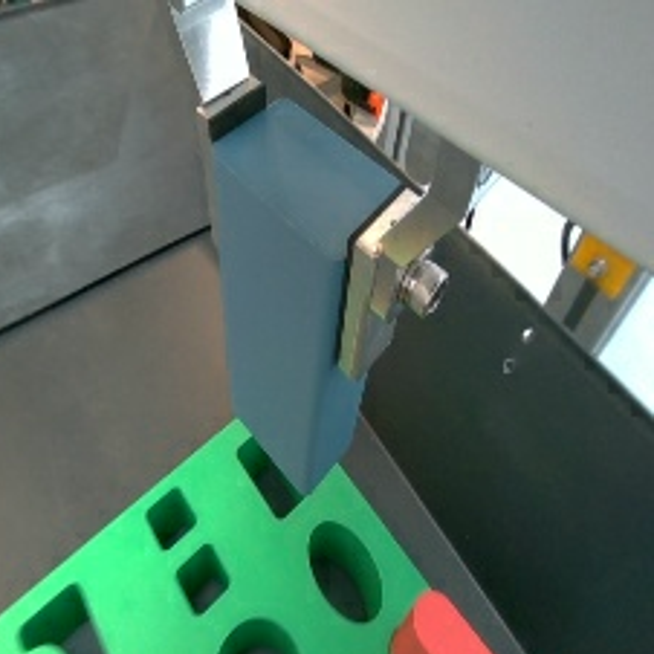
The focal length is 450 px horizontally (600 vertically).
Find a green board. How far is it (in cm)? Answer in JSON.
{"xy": [221, 562], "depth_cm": 29.2}
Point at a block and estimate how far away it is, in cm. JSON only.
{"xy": [293, 198], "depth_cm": 11.8}
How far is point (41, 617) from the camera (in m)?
0.278
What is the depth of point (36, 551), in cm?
34.0
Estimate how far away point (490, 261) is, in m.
0.290
